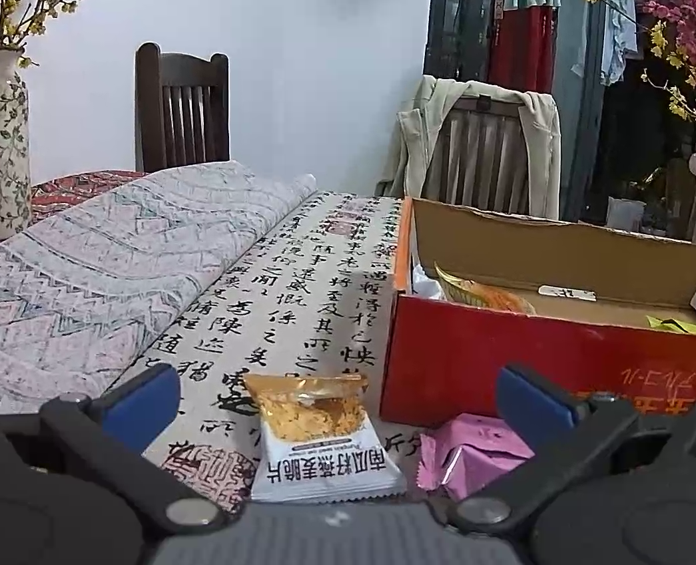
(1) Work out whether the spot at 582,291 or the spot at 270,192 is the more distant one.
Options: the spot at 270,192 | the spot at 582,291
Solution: the spot at 270,192
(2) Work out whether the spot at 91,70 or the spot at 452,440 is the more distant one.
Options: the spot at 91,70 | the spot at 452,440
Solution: the spot at 91,70
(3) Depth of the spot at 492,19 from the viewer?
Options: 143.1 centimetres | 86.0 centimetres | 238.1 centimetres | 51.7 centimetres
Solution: 143.1 centimetres
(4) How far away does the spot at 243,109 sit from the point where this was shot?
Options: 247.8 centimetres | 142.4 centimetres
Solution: 142.4 centimetres
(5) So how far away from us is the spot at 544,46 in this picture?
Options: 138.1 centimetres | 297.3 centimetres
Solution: 138.1 centimetres
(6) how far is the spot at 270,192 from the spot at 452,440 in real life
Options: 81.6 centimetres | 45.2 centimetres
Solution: 45.2 centimetres
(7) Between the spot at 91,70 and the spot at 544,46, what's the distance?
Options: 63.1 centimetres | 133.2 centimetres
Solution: 133.2 centimetres
